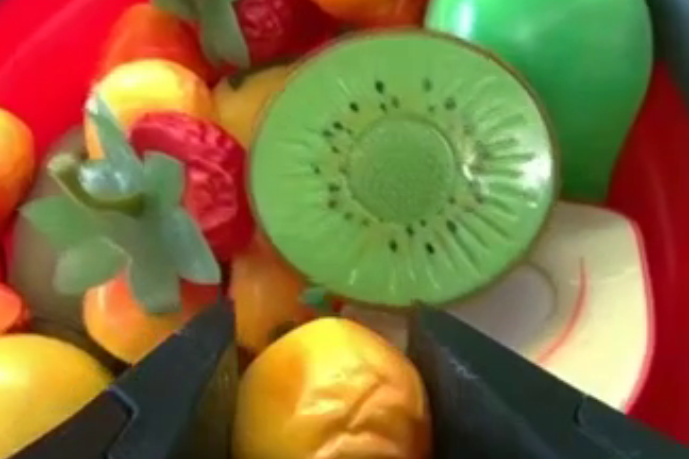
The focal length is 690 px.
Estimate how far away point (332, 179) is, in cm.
11.5
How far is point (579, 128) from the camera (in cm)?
12.4
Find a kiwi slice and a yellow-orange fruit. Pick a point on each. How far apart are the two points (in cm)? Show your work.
Kiwi slice: pixel (407, 158), depth ≈ 11.4 cm
Yellow-orange fruit: pixel (330, 432), depth ≈ 8.4 cm
Offset across the image ≈ 4.0 cm
Depth offset = 11.4 - 8.4 = 3.0 cm
Straight-line distance = √(offset across the image² + depth offset²) = √(4.0² + 3.0²) = 5.0 cm
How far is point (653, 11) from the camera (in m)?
0.120
